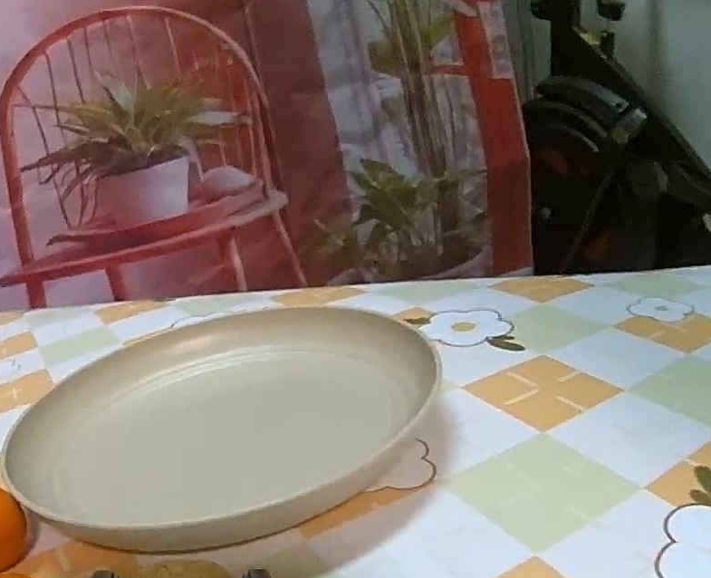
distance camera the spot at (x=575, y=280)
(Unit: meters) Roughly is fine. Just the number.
0.45

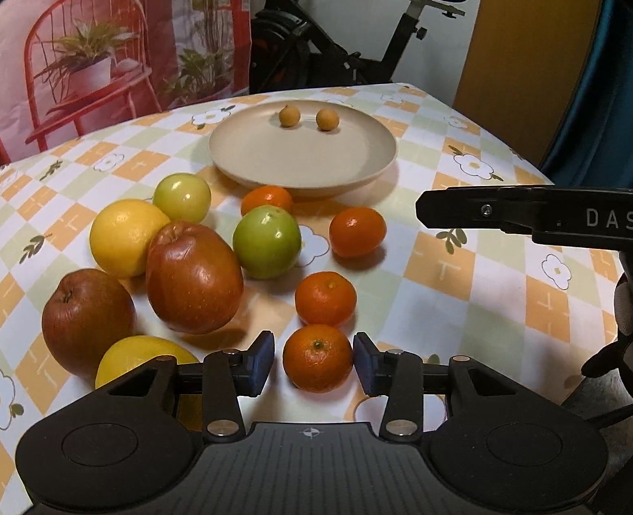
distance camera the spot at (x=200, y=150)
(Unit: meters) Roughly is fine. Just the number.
0.31

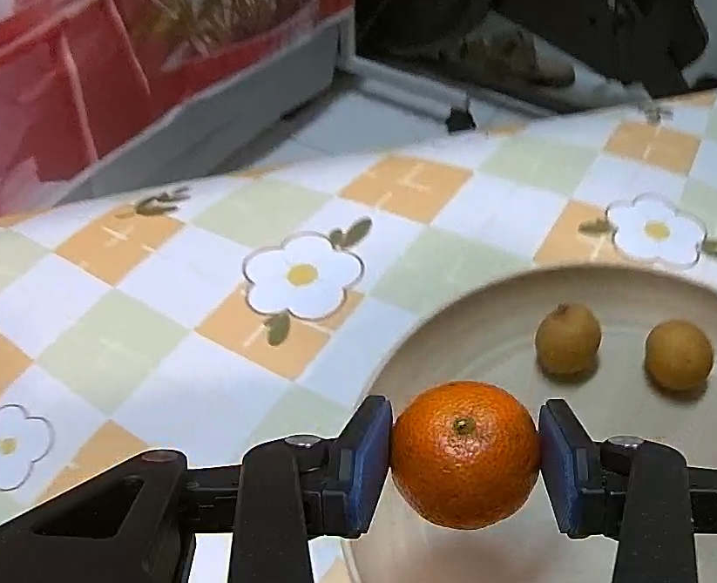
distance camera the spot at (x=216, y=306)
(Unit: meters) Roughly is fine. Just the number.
0.29

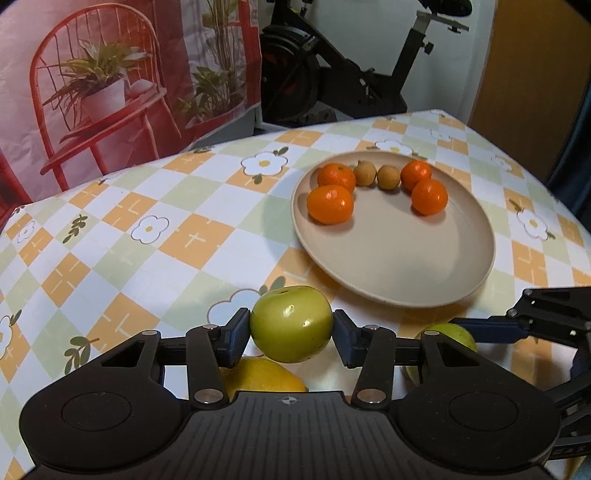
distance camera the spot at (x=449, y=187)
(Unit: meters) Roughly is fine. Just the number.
0.26

